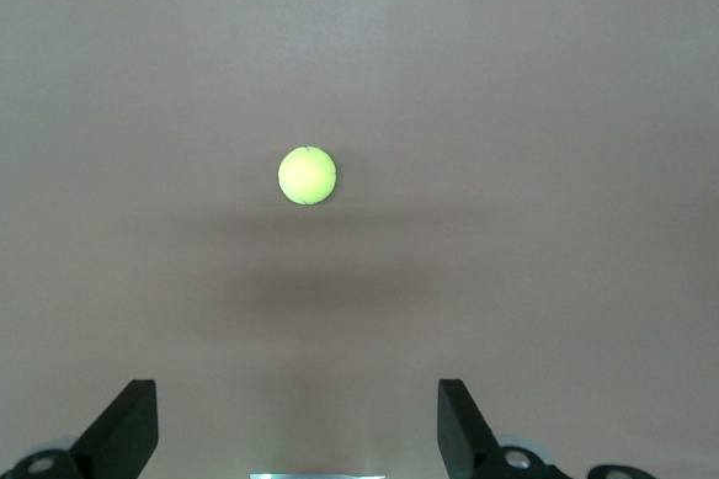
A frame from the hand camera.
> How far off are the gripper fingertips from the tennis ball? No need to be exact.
Roughly 380mm
